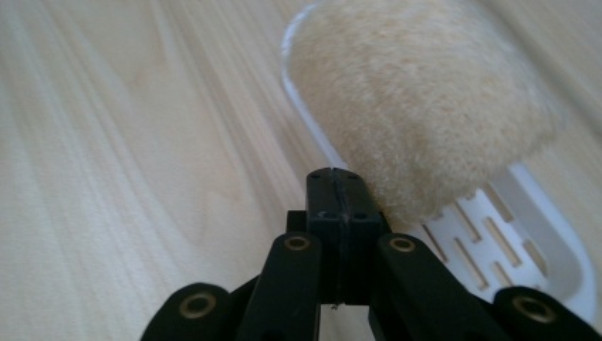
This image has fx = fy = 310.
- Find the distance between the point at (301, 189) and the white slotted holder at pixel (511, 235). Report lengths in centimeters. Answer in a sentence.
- It's about 9.1 centimetres.
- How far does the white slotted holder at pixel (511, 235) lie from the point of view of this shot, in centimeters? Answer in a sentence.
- The depth is 13.0 centimetres.
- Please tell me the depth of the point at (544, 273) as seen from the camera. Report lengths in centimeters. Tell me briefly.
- Around 12.6 centimetres.
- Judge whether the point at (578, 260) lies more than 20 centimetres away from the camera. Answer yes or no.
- No.
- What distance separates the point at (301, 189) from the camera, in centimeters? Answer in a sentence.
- I'd estimate 13.4 centimetres.
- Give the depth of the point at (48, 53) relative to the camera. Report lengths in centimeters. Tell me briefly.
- Around 14.8 centimetres.
